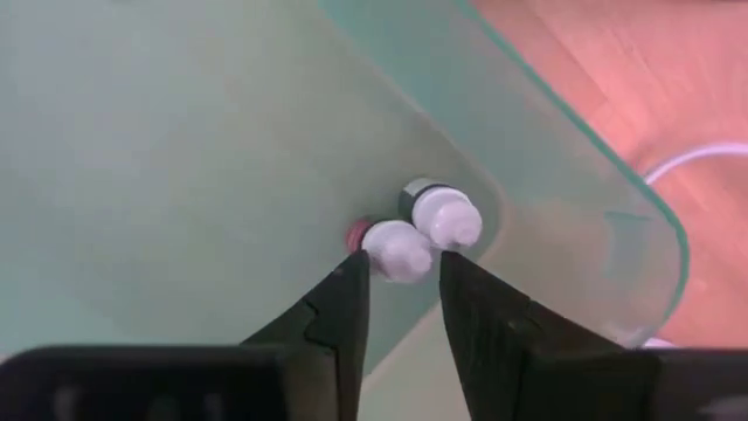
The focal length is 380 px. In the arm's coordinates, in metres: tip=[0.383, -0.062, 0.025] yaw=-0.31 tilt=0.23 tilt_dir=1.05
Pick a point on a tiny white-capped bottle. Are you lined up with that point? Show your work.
Tiny white-capped bottle: at (440, 209)
Spot straight below the gripper: (410, 275)
Gap right in the picture ~ 0.008 m
Gap up in the picture ~ 0.018 m
Picture right, in the arm's axes = (cos(yaw), sin(yaw)) = (cos(-0.31), sin(-0.31)) = (0.952, -0.305)
Picture up, in the arm's axes = (-sin(yaw), cos(yaw)) = (0.305, 0.952)
Move = gap right * picture right + gap up * picture up = 0.008 * (0.952, -0.305) + 0.018 * (0.305, 0.952) = (0.013, 0.015) m
Target = tip + move = (0.383, -0.062) + (0.013, 0.015) = (0.396, -0.047) m
Distance to move = sqrt(0.013**2 + 0.015**2) = 0.01985 m
Lined up (within 0.02 m)? 0.01985 < 0.02, so yes
